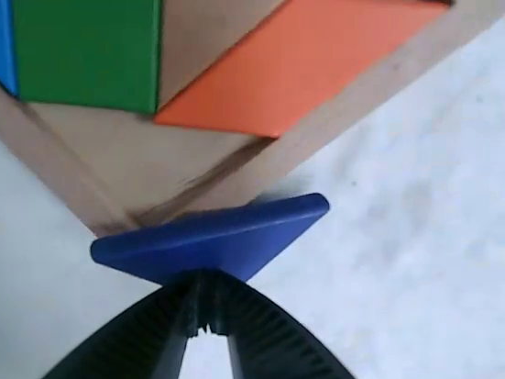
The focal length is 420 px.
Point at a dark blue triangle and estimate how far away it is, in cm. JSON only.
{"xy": [212, 237], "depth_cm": 11.7}
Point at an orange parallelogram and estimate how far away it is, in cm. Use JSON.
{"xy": [303, 60], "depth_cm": 11.0}
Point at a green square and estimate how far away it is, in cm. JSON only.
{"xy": [88, 47], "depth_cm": 10.7}
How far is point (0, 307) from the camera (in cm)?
14.5
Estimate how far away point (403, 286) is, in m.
0.145
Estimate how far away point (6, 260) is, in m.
0.140
